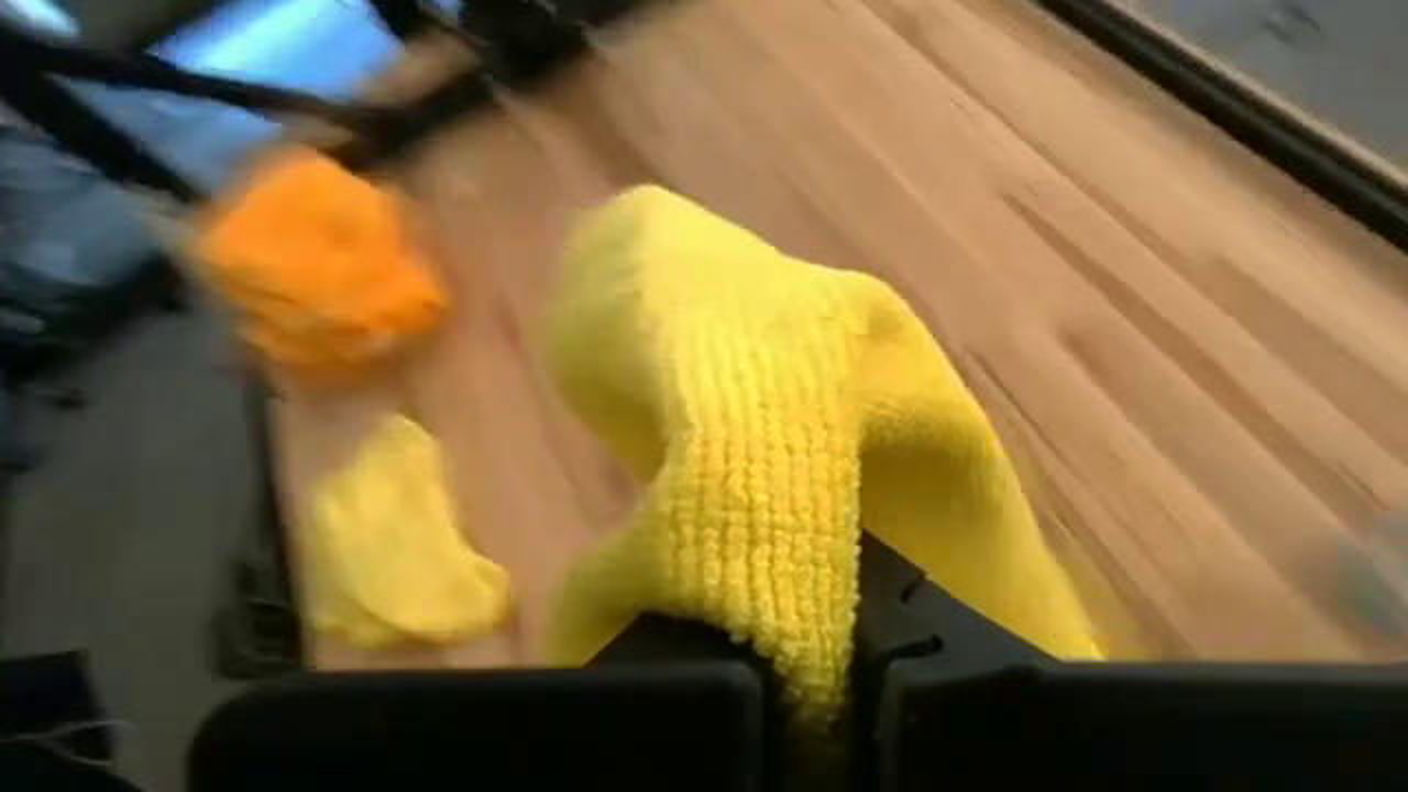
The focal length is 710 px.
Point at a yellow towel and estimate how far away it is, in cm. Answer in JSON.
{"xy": [403, 586], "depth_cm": 47.1}
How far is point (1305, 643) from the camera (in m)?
0.34
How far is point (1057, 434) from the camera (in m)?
0.42
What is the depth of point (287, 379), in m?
0.63
